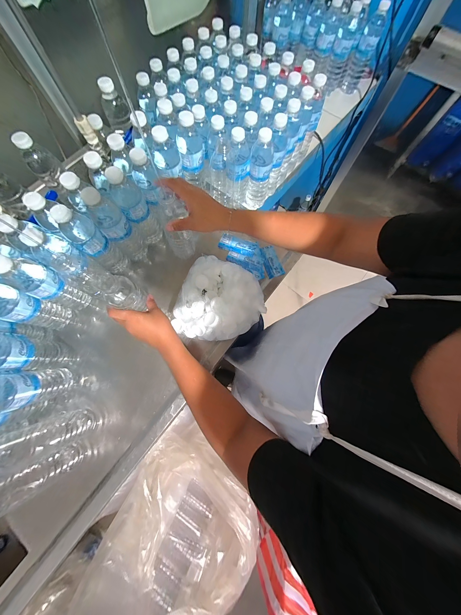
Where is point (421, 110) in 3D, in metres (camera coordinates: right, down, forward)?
(1.389, -1.433, 1.454)

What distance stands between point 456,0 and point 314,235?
3.167ft

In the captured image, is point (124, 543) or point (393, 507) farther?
point (124, 543)

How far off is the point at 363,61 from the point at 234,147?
0.716 meters

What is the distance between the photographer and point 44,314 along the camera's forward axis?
439 millimetres

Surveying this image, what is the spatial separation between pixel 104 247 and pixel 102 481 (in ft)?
1.687

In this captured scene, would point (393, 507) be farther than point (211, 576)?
No

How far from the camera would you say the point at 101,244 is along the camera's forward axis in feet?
1.436

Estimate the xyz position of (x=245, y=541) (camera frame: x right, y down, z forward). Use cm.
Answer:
(3.9, 59.6, 51.0)

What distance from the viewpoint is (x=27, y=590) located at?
376 millimetres

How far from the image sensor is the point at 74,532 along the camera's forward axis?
39.9 cm

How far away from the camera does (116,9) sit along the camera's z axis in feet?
2.002

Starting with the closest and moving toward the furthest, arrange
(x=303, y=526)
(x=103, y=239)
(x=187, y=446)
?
(x=303, y=526), (x=103, y=239), (x=187, y=446)

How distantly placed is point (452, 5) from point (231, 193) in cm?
87.6

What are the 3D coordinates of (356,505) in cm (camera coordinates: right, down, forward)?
(9.0, 14.2, 14.4)

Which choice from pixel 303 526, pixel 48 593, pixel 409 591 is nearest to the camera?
pixel 409 591

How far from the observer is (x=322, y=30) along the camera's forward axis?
68.0 centimetres

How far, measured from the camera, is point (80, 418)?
453mm

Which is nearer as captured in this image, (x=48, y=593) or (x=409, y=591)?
(x=409, y=591)

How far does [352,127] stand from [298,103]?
74.6cm

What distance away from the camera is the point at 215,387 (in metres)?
0.357

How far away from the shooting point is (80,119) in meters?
0.418

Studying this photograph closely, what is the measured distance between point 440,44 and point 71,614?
6.020 ft
